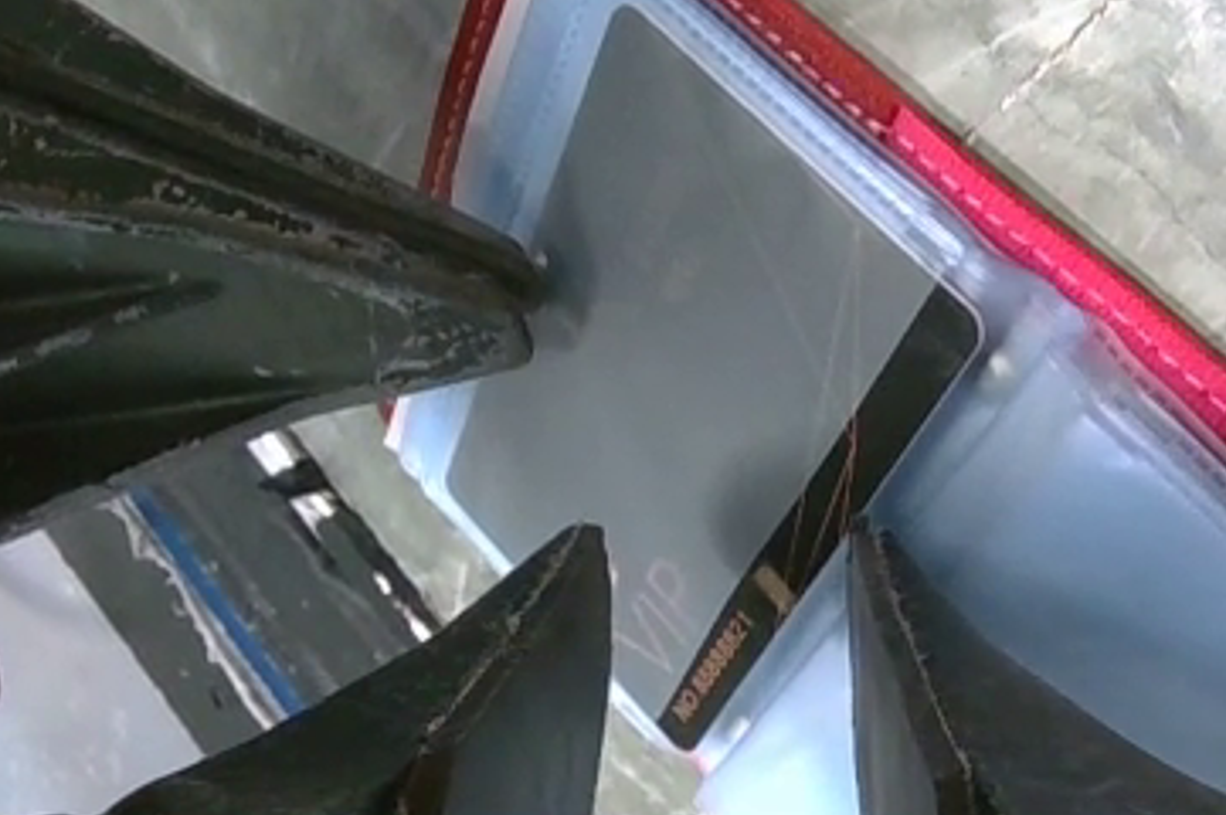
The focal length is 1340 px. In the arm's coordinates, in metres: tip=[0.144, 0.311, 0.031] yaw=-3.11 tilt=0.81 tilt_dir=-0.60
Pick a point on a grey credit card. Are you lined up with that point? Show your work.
Grey credit card: at (745, 354)
Where the gripper would land if it went straight down: (778, 533)
Gap right in the image ~ -0.005 m
Gap up in the image ~ 0.021 m
Image right, in the arm's axes = (cos(yaw), sin(yaw)) = (cos(-3.11), sin(-3.11)) = (-1.000, -0.032)
Image up, in the arm's axes = (-sin(yaw), cos(yaw)) = (0.032, -1.000)
Move = gap right * image right + gap up * image up = -0.005 * (-1.000, -0.032) + 0.021 * (0.032, -1.000) = (0.006, -0.021) m
Goal = tip + move = (0.144, 0.311) + (0.006, -0.021) = (0.150, 0.290) m
Length of the move = sqrt(0.006**2 + (-0.021)**2) = 0.022 m
Lined up (within 0.02 m)? 0.022 >= 0.02, so no
